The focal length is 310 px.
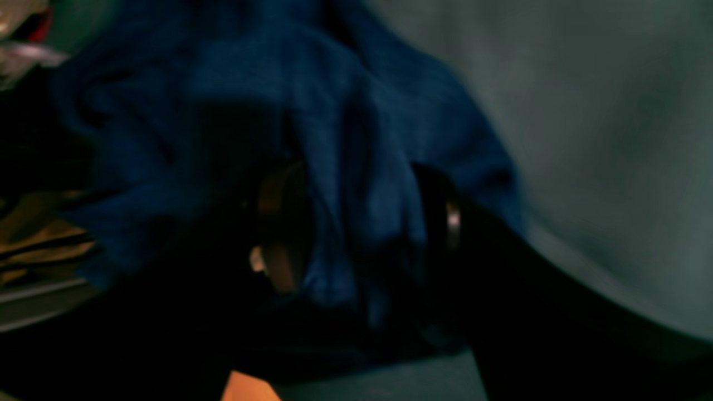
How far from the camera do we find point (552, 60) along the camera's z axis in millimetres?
107

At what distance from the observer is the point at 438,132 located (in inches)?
4.15

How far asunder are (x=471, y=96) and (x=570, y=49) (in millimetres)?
35

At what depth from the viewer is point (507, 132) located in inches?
4.39

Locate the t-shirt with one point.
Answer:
(362, 138)

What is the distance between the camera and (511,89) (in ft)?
0.372

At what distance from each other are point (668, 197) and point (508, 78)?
6.3 cm

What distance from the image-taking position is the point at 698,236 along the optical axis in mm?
90

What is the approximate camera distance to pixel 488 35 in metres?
0.116

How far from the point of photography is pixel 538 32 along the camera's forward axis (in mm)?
108

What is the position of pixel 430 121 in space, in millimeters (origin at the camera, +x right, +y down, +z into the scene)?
(25, -27, 105)

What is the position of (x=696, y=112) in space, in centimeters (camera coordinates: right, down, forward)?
(10.1, -2.6, 8.9)

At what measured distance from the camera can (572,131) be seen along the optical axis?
4.12 inches

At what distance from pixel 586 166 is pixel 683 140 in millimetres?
25

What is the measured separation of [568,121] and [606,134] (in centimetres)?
1.2
